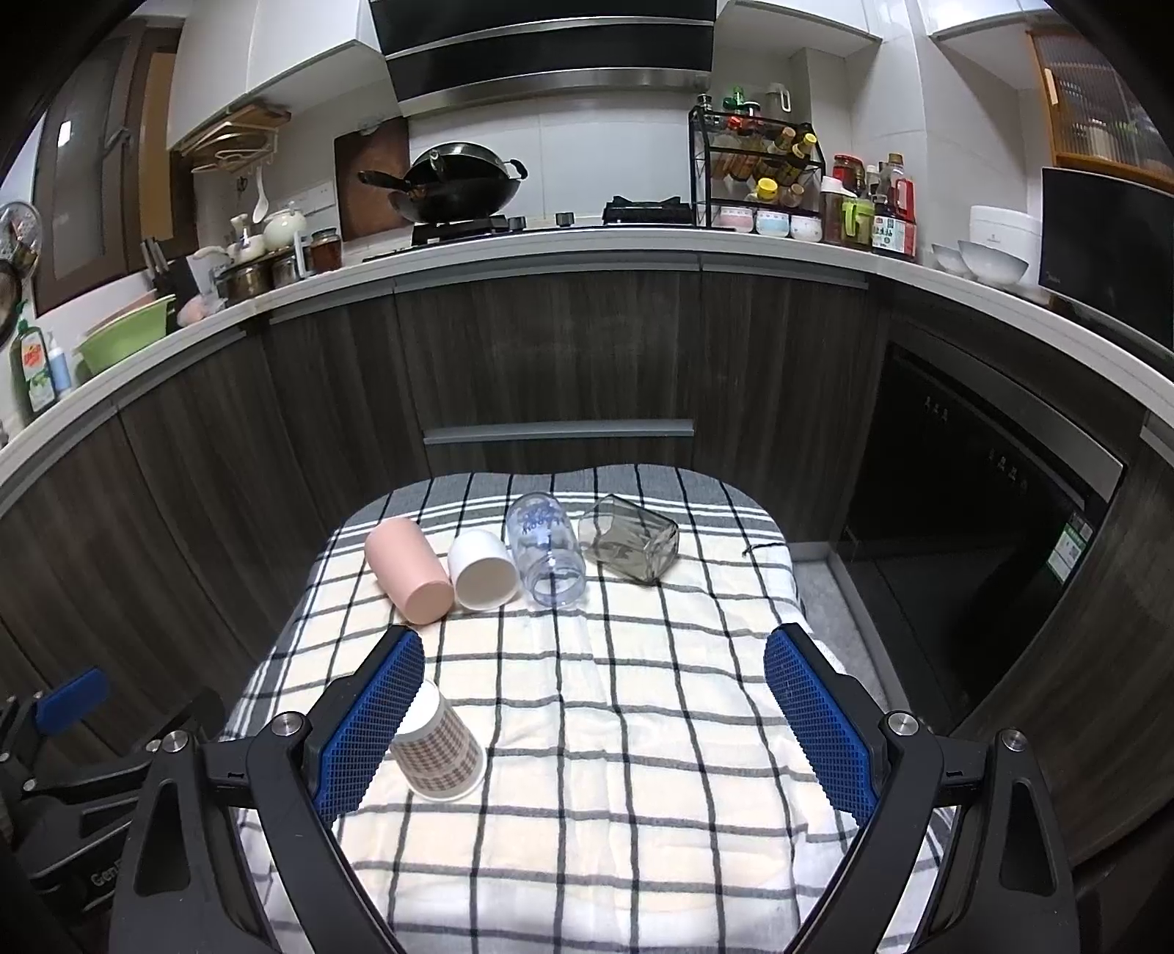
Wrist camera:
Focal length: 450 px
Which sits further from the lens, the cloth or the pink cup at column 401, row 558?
The pink cup, by depth.

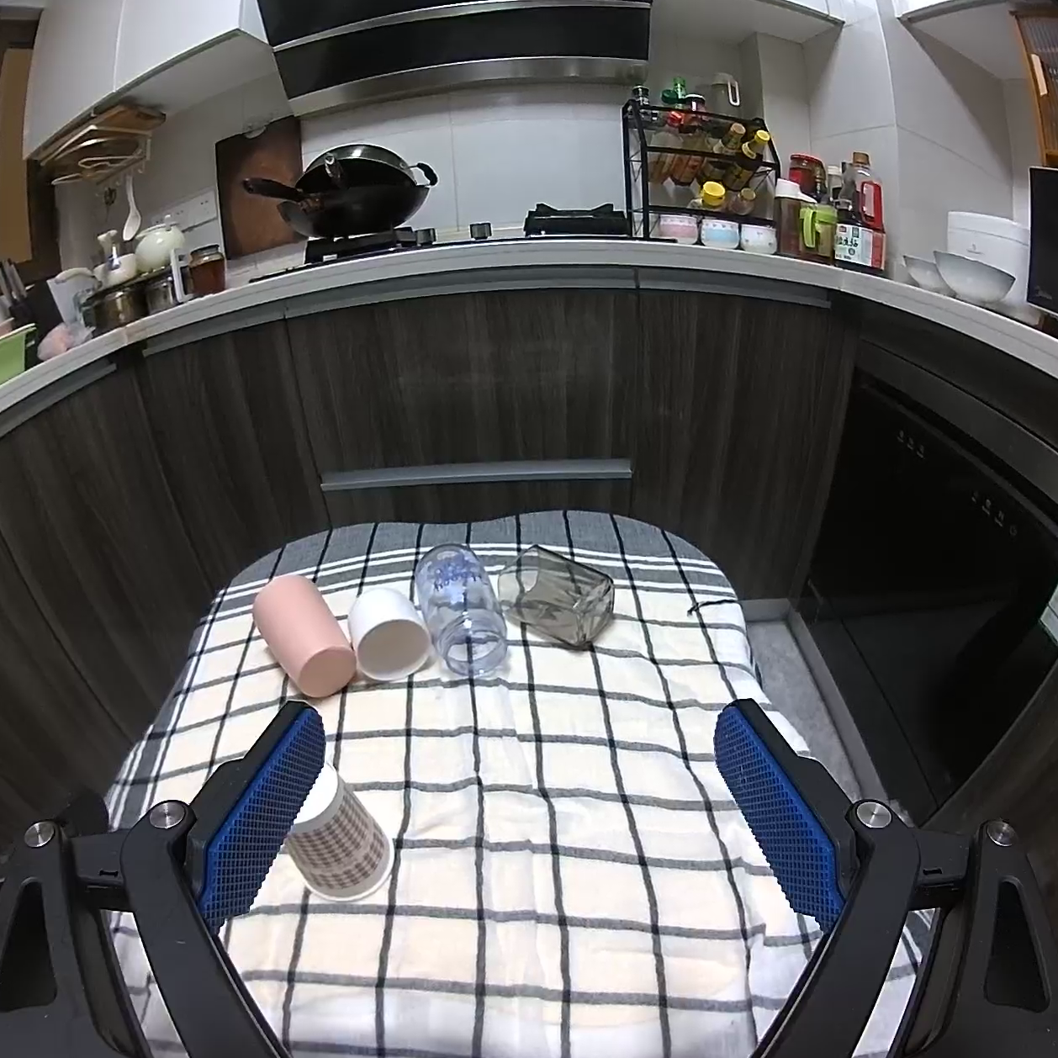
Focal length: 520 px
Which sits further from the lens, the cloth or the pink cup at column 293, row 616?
The pink cup, by depth.

